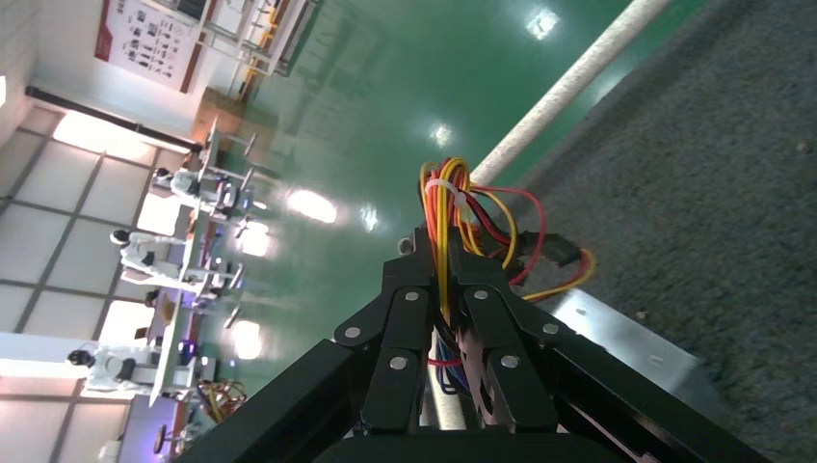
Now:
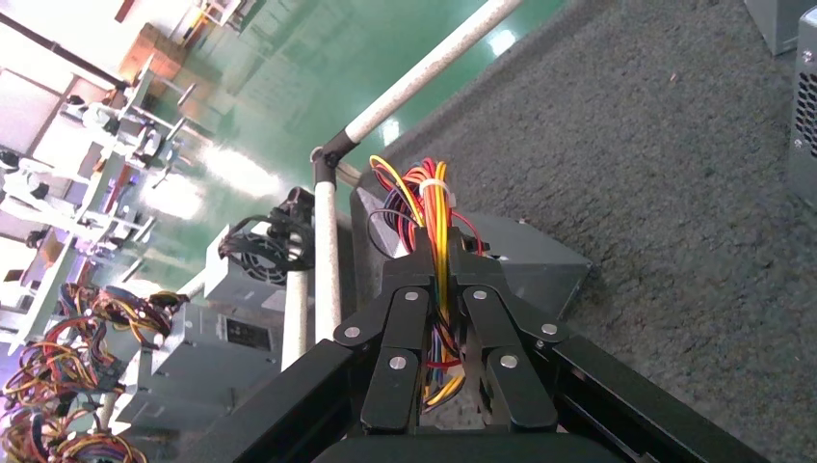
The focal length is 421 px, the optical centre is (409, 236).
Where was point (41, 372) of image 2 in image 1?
out of view
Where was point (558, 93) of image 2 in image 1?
[655, 165]
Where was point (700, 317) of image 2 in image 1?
out of view
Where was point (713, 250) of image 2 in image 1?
out of view
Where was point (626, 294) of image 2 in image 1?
[795, 414]
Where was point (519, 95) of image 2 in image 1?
[609, 167]
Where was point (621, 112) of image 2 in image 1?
[740, 190]
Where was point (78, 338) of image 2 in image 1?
hidden
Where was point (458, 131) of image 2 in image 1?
[546, 207]
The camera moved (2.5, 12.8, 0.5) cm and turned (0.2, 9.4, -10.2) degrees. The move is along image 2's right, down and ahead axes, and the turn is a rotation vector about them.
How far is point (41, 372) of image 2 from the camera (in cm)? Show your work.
Same point in image 1: out of view, so can't triangulate
Estimated depth ≈ 62.5 cm
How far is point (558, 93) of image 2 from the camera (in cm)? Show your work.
Same point in image 1: (655, 165)
Lens distortion: small
With the camera's turn undone = (655, 165) rotated by (-0.2, -9.4, 10.2) degrees = (578, 207)
Shift in y = 207 - 93 = 114 px
Pixels from centre = 207 - 236 = -29 px
Depth = (focal length * move down - pixels from centre * move ahead) / shift = (421 * 12.8 - (-29) * 0.5) / 114 = (5388.8 - (-14.5)) / 114 = 5403.3 / 114 = 47.4 cm
